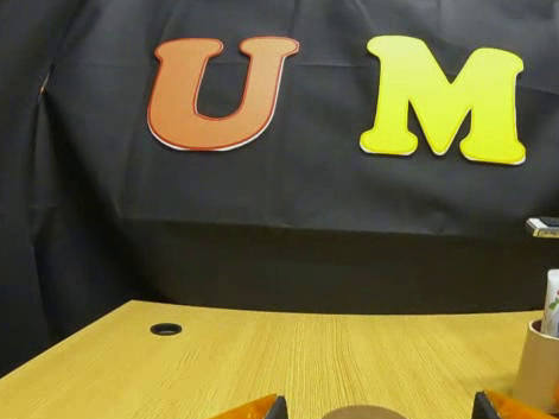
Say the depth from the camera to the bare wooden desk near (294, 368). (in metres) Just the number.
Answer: 0.436
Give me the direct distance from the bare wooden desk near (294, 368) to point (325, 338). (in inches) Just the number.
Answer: 4.7
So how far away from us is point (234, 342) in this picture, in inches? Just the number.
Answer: 20.6
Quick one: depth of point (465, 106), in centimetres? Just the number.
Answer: 67.9
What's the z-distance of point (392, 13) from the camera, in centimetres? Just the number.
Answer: 70.8
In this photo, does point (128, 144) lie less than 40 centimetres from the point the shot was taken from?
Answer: no
